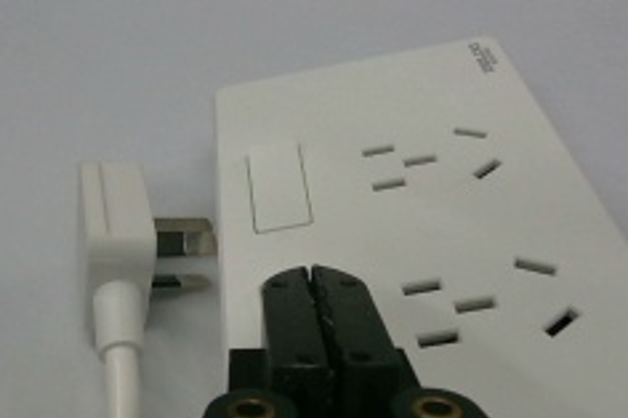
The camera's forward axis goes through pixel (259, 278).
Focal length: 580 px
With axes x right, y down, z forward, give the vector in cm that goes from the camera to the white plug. (-3.3, -0.8, 13.2)
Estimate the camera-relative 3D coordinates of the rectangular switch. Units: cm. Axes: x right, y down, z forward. (0.4, -2.3, 14.5)
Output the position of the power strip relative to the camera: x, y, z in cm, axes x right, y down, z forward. (4.1, -1.5, 13.0)
